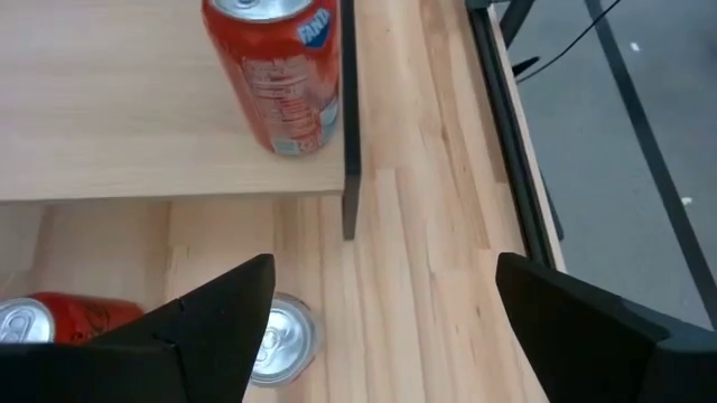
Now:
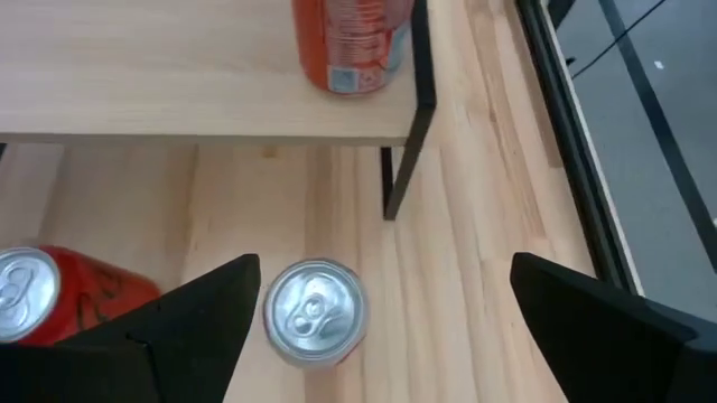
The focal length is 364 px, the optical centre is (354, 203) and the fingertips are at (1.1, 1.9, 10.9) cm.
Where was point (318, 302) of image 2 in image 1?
[272, 334]
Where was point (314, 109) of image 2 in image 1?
[264, 167]
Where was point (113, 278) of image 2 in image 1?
[102, 314]
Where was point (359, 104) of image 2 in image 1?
[303, 161]
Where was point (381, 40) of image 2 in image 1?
[311, 120]
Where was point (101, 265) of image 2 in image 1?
[89, 303]
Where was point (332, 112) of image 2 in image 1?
[280, 170]
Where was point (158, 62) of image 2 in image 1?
[127, 128]
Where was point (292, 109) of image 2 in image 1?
[246, 168]
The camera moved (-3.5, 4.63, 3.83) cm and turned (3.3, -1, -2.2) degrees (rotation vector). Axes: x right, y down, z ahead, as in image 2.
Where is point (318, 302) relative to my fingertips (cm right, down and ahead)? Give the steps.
Same point in image 1: (272, 334)
Lens distortion: small
With the camera's turn undone = (272, 334) rotated by (-3.3, 1, 2.2) degrees = (271, 354)
Shift in y = 354 − 302 = 52 px
Pixels from centre = 354 − 203 = 151 px
Depth = (focal length × move down − pixels from centre × move ahead) / shift = (364 × 4.63 − 151 × 3.83) / 52 = (1685.32 − 578.33) / 52 = 1106.99 / 52 = 21.3 cm
Right of the camera = (x − centre x) × depth / focal length = (318 − 354) × 21.3 / 364 = -2.1 cm
Down from the camera = (y − centre y) × depth / focal length = (302 − 203) × 21.3 / 364 = 5.8 cm
From the fingertips = (right, down, depth) − fingertips = (-2.1, 5.8, 21.3) − (1.1, 1.9, 10.9) = (-3.2, 3.9, 10.4) cm
Between the fingers? no
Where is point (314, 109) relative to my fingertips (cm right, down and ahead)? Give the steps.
Same point in image 1: (264, 167)
Lens distortion: small
With the camera's turn undone = (264, 167) rotated by (-3.3, 1, 2.2) degrees = (272, 185)
Shift in y = 185 − 109 = 76 px
Pixels from centre = 185 − 203 = -18 px
Depth = (focal length × move down − pixels from centre × move ahead) / shift = (364 × 4.63 − (-18) × 3.83) / 76 = (1685.32 − (-68.94)) / 76 = 1754.26 / 76 = 23.1 cm
Right of the camera = (x − centre x) × depth / focal length = (314 − 354) × 23.1 / 364 = -2.5 cm
Down from the camera = (y − centre y) × depth / focal length = (109 − 203) × 23.1 / 364 = -6.0 cm
From the fingertips = (right, down, depth) − fingertips = (-2.5, -6.0, 23.1) − (1.1, 1.9, 10.9) = (-3.6, -7.9, 12.2) cm
Between the fingers? no
